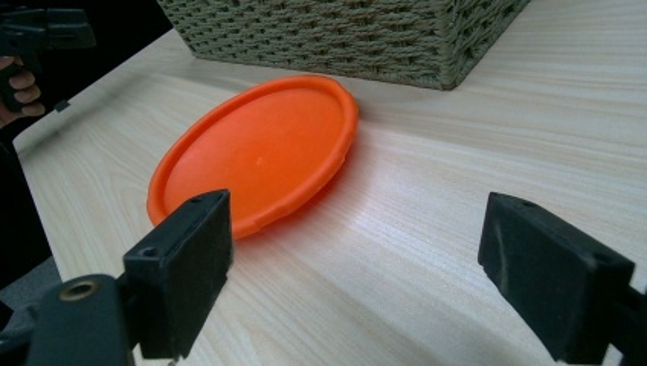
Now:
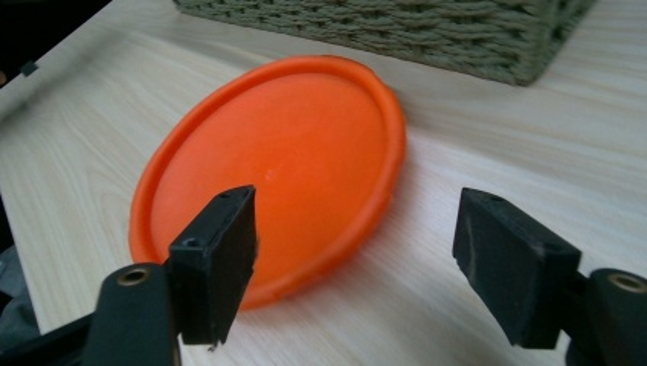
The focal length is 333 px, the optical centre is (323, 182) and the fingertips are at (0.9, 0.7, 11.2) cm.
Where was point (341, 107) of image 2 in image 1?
[315, 110]
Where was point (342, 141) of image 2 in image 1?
[315, 132]
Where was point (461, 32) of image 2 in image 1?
[400, 53]
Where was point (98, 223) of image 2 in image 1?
[118, 209]
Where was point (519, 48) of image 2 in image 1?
[437, 60]
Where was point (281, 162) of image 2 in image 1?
[269, 151]
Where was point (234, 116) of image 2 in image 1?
[233, 123]
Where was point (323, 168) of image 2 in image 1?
[300, 152]
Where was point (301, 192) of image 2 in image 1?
[282, 170]
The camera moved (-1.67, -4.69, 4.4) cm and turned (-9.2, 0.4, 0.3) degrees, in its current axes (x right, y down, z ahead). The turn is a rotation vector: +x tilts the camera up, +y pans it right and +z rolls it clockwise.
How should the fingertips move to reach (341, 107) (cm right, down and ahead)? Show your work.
Match in image 1: (315, 110)
Lens distortion: small
With the camera's turn undone = (315, 110) rotated by (9.2, -0.4, -0.3) degrees = (312, 52)
Disparity in y = 52 - 107 = -55 px
Pixels from centre = 52 - 182 = -130 px
Depth = (focal length * move down - pixels from centre * move ahead) / disparity = (333 * (-4.69) - (-130) * 4.4) / (-55) = (-1561.77 - (-572)) / (-55) = -989.77 / (-55) = 18.0 cm
Right of the camera = (x - centre x) * depth / focal length = (341 - 323) * 18.0 / 333 = 1.0 cm
Down from the camera = (y - centre y) * depth / focal length = (107 - 182) * 18.0 / 333 = -4.1 cm
Offset = (right, down, depth) - fingertips = (1.0, -4.1, 18.0) - (0.9, 0.7, 11.2) = (0.1, -4.8, 6.8) cm
Between the fingers? no
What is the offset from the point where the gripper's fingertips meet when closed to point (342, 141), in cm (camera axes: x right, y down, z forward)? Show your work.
Match in image 1: (315, 132)
Lens distortion: small
With the camera's turn undone = (315, 132) rotated by (9.2, -0.4, -0.3) degrees = (312, 76)
Disparity in y = 76 - 141 = -65 px
Pixels from centre = 76 - 182 = -106 px
Depth = (focal length * move down - pixels from centre * move ahead) / disparity = (333 * (-4.69) - (-106) * 4.4) / (-65) = (-1561.77 - (-466.4)) / (-65) = -1095.37 / (-65) = 16.9 cm
Right of the camera = (x - centre x) * depth / focal length = (342 - 323) * 16.9 / 333 = 1.0 cm
Down from the camera = (y - centre y) * depth / focal length = (141 - 182) * 16.9 / 333 = -2.1 cm
Offset = (right, down, depth) - fingertips = (1.0, -2.1, 16.9) - (0.9, 0.7, 11.2) = (0.1, -2.8, 5.7) cm
Between the fingers? no
